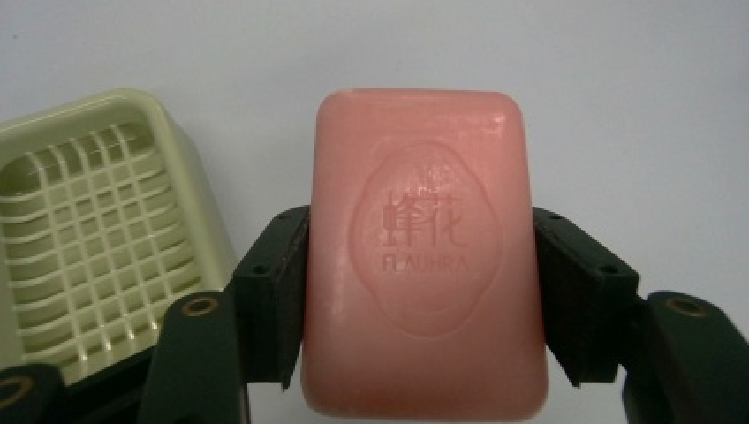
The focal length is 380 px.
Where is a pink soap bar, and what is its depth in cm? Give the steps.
Position in the image: (424, 350)
Edge pixels: (310, 255), (534, 255)
Span in pixels = 534 − 310 = 224 px
True span ≈ 4.9 cm
Distance = focal length × true span ÷ span in pixels = 380 × 4.9 ÷ 224 = 8.3 cm
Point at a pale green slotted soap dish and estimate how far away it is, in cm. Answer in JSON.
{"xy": [115, 242], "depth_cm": 16.2}
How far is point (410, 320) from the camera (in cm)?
7.8
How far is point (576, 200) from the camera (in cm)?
19.9
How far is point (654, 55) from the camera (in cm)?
23.7
